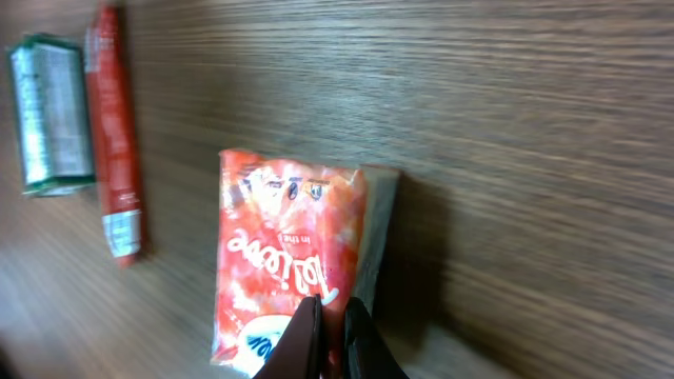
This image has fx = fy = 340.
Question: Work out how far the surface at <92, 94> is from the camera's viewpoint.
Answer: About 7.7 in from the camera.

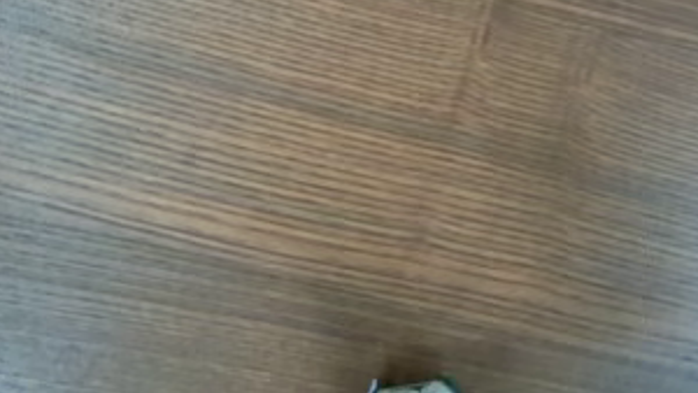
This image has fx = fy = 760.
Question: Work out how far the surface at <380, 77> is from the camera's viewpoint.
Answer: About 9.3 in from the camera.

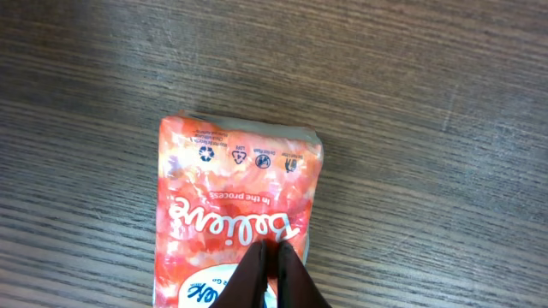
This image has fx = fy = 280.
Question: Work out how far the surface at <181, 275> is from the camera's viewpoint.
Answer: About 3.8 in from the camera.

